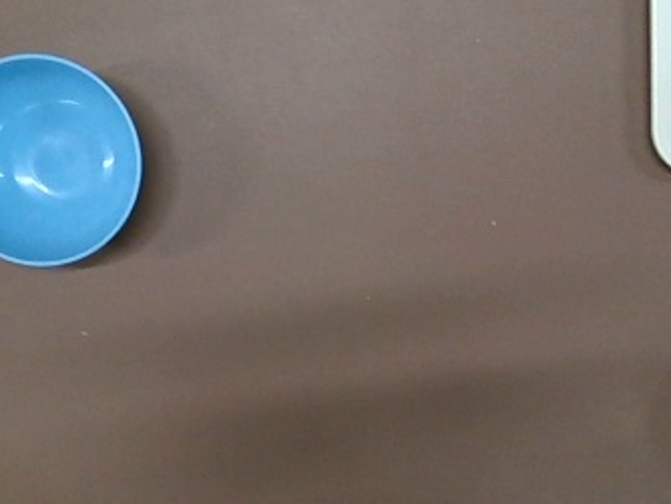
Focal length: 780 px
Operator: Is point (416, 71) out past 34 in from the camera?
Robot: No
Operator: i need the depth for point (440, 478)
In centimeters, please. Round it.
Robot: The depth is 57 cm.
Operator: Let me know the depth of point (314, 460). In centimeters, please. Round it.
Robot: About 57 cm.
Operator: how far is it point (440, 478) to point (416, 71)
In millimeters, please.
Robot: About 293 mm.
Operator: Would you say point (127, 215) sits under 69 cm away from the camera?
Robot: Yes
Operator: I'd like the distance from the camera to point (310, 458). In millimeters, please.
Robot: Somewhere near 569 mm.
